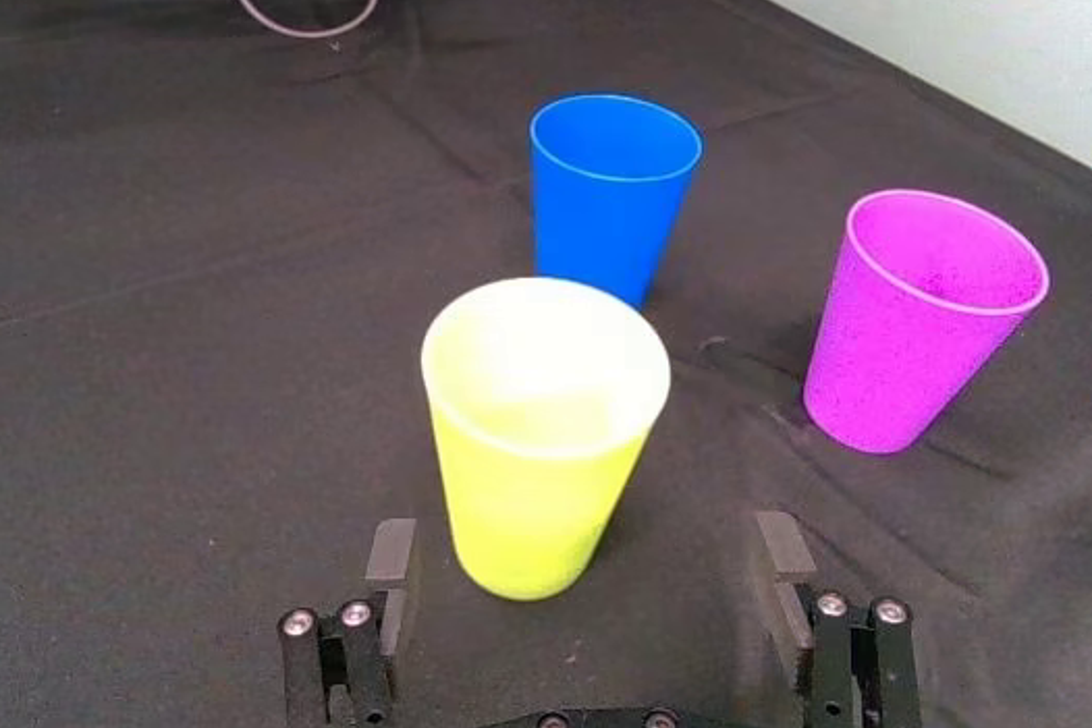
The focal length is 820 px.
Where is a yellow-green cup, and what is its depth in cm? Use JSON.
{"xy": [547, 374], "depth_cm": 24.0}
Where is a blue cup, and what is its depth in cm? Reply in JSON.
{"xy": [615, 156], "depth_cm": 33.9}
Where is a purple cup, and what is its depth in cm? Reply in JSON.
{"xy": [902, 332], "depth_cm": 25.7}
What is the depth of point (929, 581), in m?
0.265
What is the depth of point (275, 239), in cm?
37.1
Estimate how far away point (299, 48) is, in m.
0.523
